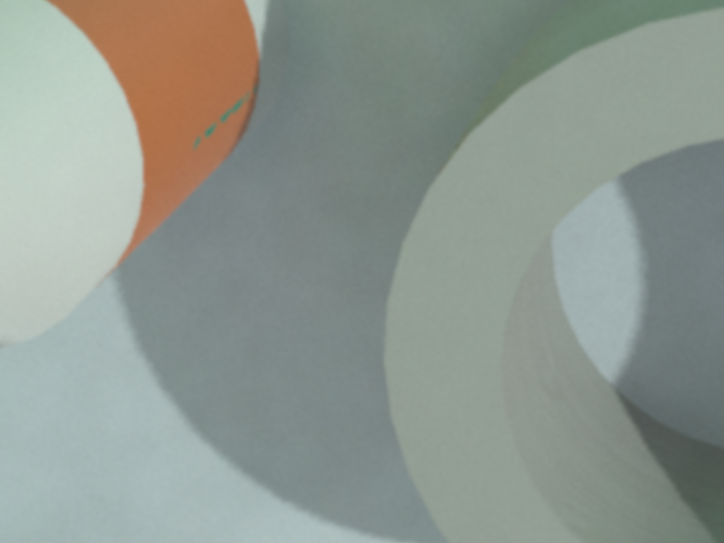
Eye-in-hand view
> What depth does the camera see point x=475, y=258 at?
about 21.4 centimeters
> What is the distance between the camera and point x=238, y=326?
about 28.6 centimeters
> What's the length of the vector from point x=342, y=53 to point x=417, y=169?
about 2.3 centimeters
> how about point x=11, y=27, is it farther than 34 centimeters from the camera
no
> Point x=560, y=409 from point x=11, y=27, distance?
about 10.6 centimeters
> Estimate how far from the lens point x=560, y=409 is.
about 24.9 centimeters
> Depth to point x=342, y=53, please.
about 25.9 centimeters
